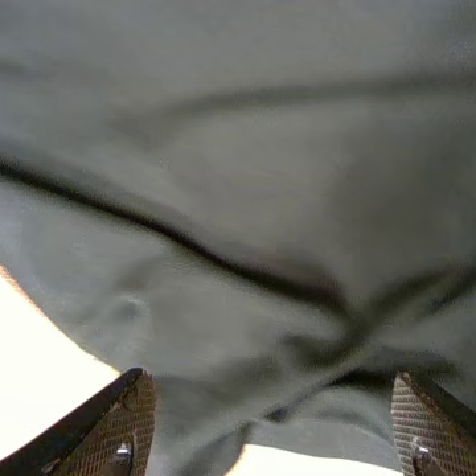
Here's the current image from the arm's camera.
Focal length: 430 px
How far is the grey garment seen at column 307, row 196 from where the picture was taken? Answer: Approx. 20.9cm
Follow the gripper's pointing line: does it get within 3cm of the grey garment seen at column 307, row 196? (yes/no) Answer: Yes
